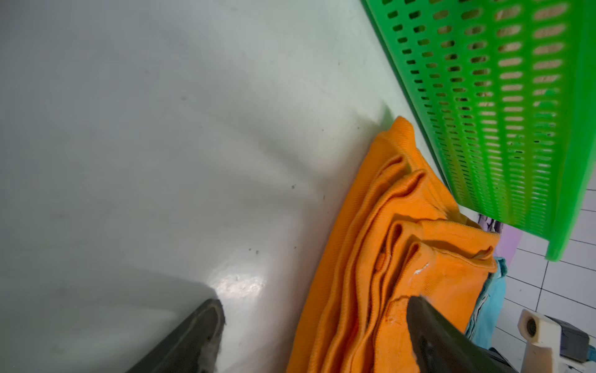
(1) distance camera the green basket at (491,62)
Solution: The depth is 4.2in.
(2) which way to nudge the arm for the green basket at (491,62), left or right
Solution: Looks like right.
(3) Determine, in the wrist camera frame, whether the TCP must shift up or down to point straight at the green basket at (491,62).
Solution: Up, in the camera frame.
